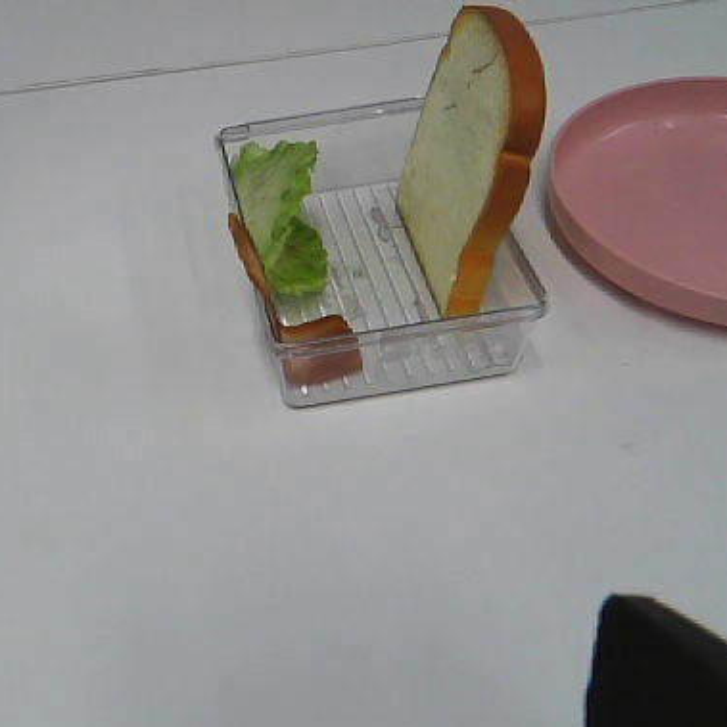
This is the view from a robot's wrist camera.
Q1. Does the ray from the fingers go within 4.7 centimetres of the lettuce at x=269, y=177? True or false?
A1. True

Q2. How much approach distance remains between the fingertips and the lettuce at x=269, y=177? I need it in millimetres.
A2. 428 millimetres

